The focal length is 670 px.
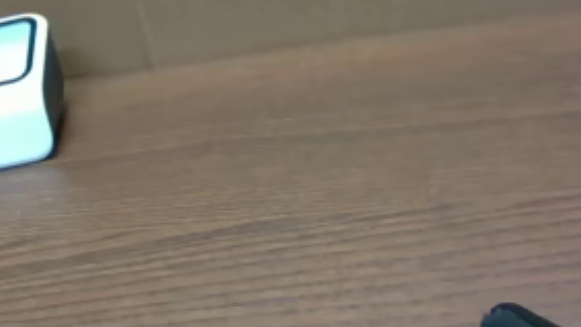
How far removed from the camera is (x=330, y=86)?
0.547m

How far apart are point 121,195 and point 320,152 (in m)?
0.141

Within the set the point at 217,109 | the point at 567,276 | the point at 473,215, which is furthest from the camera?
the point at 217,109

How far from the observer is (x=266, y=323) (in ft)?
1.132

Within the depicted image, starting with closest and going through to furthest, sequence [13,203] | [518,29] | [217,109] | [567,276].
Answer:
[567,276] → [13,203] → [217,109] → [518,29]

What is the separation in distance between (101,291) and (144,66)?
31.4cm

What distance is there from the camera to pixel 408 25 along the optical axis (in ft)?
2.018

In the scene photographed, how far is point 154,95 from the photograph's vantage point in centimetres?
58.5

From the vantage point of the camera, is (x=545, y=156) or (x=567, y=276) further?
(x=545, y=156)

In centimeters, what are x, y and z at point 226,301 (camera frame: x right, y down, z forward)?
(-3.6, 7.3, 36.2)

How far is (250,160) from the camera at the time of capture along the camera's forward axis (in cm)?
47.1

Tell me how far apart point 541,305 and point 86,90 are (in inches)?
17.11

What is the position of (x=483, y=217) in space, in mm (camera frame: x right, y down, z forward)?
(102, 28, 393)

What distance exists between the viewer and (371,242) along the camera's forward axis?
0.388m

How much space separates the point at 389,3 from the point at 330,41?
6.2 centimetres

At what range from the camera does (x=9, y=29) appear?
0.533 metres

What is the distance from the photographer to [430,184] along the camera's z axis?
0.424 meters

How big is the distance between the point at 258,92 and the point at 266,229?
182 mm

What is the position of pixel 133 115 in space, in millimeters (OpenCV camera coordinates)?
(-134, -40, 555)

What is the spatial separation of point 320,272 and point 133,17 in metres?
0.349

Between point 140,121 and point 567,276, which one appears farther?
point 140,121

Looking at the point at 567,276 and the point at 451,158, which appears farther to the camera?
the point at 451,158

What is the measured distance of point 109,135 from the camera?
0.533m
